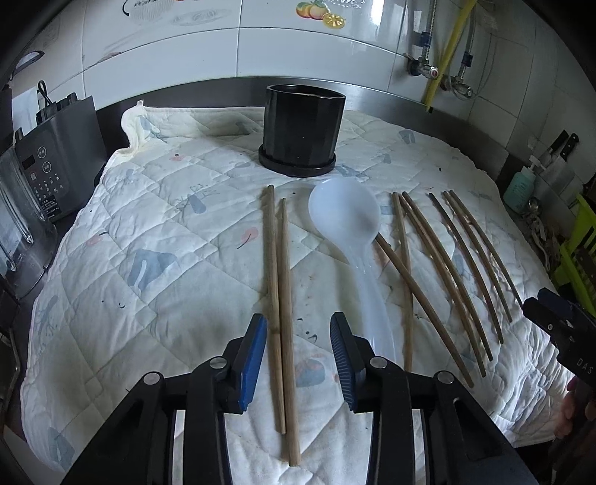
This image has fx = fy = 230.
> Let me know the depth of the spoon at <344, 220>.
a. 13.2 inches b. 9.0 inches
b
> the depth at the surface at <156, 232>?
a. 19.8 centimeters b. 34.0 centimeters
a
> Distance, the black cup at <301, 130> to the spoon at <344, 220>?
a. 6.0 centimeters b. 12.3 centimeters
b
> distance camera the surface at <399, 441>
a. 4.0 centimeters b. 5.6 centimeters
a
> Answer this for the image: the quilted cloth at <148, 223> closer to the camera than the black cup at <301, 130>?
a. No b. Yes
b
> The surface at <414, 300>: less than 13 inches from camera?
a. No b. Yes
b
